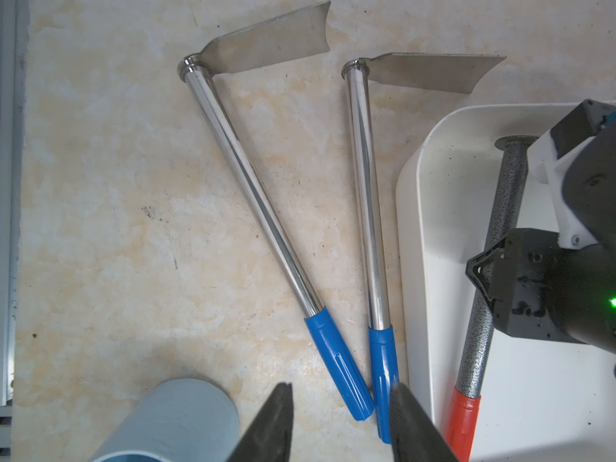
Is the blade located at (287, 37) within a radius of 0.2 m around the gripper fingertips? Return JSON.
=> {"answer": false}
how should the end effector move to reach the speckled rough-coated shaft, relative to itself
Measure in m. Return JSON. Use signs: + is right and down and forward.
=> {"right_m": 0.150, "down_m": -0.039, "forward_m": 0.149}
